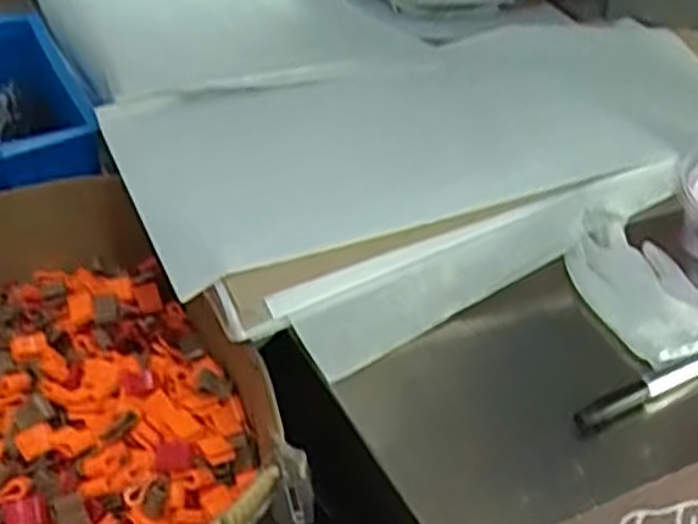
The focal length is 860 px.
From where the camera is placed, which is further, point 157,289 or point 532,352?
point 157,289

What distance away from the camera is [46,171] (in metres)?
0.854

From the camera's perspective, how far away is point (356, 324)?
24.55 inches

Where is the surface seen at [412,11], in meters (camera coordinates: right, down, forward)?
(0.092, -0.364, 1.246)

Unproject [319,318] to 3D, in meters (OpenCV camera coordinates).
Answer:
(-0.021, 0.041, 0.616)

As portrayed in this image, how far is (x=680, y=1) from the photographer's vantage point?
3.814 ft

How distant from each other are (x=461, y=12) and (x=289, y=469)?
0.918m

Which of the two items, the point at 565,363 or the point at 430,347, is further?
the point at 565,363

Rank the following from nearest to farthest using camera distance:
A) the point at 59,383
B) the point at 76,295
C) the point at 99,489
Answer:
1. the point at 99,489
2. the point at 59,383
3. the point at 76,295

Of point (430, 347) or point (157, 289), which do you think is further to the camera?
point (157, 289)

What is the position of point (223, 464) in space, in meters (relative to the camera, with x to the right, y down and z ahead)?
(-0.091, 0.147, 0.628)

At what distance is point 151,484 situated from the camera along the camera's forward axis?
606mm

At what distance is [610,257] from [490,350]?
0.406ft

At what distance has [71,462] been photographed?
0.629 metres

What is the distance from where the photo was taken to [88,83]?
104.5cm

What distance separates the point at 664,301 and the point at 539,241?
0.105 m

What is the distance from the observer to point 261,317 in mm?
603

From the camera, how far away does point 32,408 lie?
657mm

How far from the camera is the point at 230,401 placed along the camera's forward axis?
66.8 cm

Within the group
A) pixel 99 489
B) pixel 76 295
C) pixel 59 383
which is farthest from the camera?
pixel 76 295

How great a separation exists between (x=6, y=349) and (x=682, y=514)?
20.91 inches

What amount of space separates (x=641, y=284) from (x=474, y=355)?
14.2 centimetres

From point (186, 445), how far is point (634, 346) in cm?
33.0
